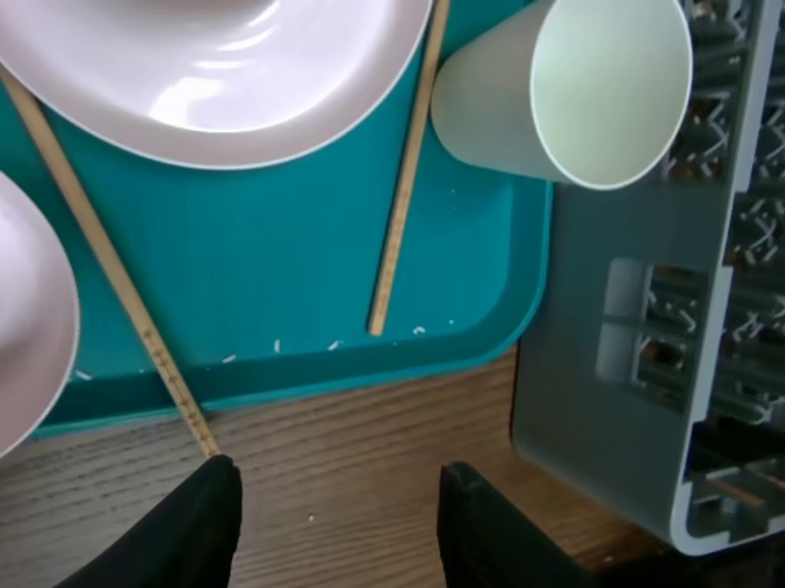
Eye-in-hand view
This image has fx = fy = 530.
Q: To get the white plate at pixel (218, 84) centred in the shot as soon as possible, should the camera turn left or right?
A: left
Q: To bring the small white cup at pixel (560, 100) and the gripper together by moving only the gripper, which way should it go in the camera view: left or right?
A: right
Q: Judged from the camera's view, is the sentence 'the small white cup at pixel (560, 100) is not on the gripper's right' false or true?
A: false
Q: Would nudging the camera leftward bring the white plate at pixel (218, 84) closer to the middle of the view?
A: yes
